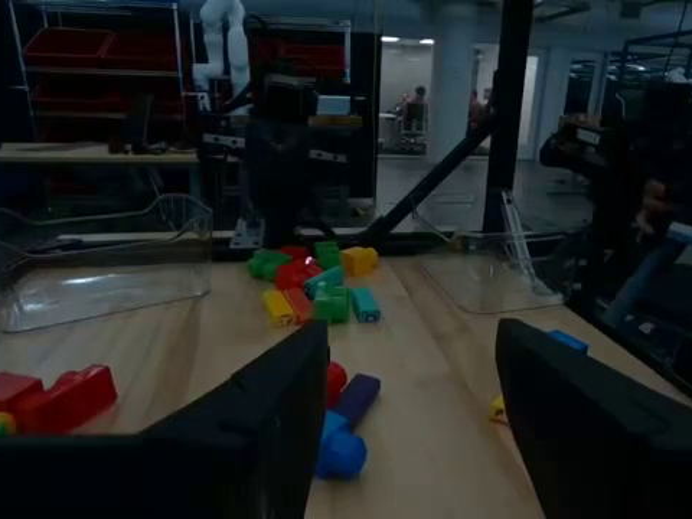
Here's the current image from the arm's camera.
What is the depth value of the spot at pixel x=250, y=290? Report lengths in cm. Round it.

Roughly 64 cm from the viewpoint.

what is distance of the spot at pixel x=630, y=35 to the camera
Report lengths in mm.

Maybe 4068 mm.

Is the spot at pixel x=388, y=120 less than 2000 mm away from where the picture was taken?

Nope

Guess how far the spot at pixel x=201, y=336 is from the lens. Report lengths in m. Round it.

Looks like 0.51 m.

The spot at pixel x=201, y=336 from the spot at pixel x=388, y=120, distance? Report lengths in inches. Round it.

They're about 162 in apart.

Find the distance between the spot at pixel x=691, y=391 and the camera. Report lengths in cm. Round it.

The spot at pixel x=691, y=391 sits about 40 cm away.

